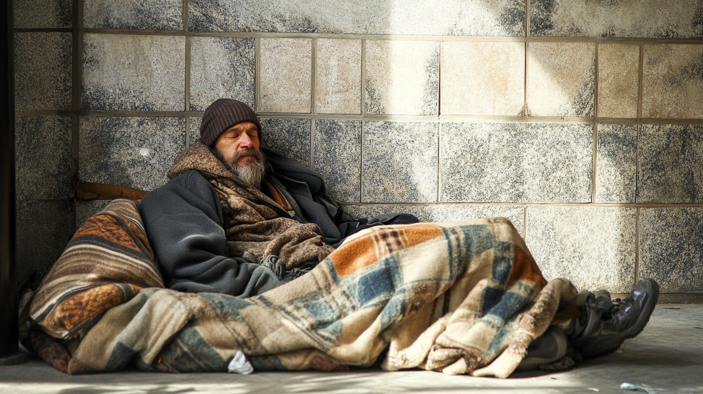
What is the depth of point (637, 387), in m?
4.641
